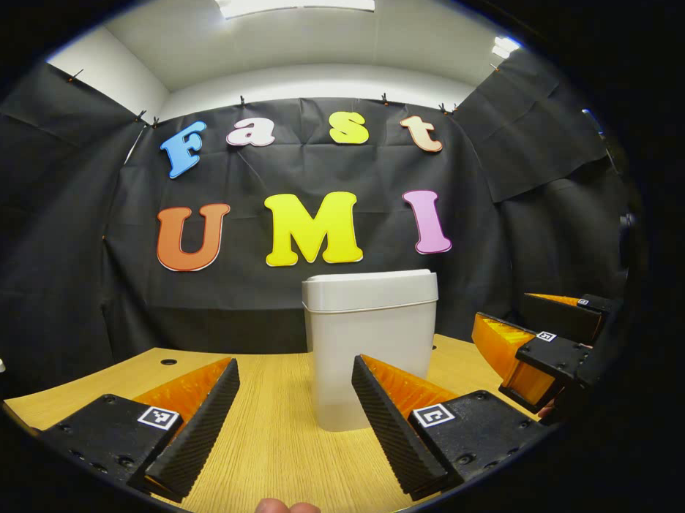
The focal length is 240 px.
is the spot at (x=190, y=166) more distant from the lens than the white desktop garbage bin at (x=371, y=346)
True or false? -> true
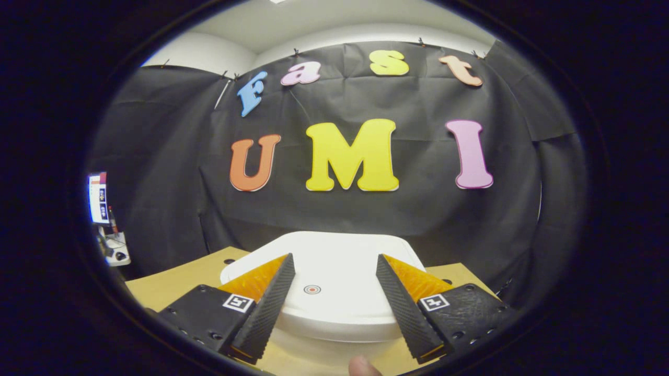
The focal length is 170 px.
is the spot at (x=401, y=194) more distant from the lens than the spot at (x=231, y=194)
True or false? -> false
